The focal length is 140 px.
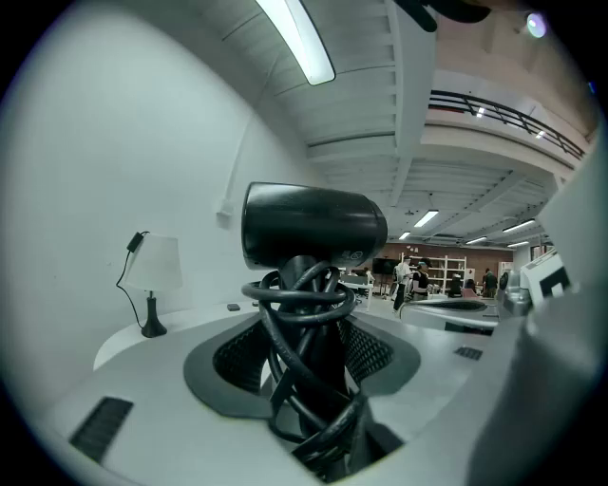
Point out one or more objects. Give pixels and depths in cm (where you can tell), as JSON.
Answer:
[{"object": "black cord", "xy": [302, 295]}, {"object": "black hair dryer", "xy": [314, 228], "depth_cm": 10.6}, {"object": "lamp", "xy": [153, 286]}]

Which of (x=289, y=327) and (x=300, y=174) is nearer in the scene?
(x=289, y=327)

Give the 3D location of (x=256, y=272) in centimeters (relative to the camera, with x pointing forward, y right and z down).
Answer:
(105.1, -35.2, 22.8)

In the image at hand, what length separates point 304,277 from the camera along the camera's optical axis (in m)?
0.095

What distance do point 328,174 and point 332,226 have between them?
256.8 centimetres

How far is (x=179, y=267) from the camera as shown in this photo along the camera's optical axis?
42.3 cm

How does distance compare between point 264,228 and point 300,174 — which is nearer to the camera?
point 264,228

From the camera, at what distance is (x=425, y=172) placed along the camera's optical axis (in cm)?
173.5

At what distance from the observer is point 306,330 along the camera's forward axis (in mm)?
82

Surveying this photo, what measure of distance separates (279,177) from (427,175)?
7.770ft

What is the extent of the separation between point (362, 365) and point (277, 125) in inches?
62.83

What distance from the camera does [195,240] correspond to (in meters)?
0.622

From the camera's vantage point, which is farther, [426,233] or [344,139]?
[426,233]

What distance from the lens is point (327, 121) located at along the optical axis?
4.185ft

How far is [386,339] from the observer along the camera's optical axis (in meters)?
0.060

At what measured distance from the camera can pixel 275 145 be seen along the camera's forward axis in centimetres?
113.3

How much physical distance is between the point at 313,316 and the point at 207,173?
86.9 centimetres

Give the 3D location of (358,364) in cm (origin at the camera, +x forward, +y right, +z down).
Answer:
(7.2, 3.5, 7.7)
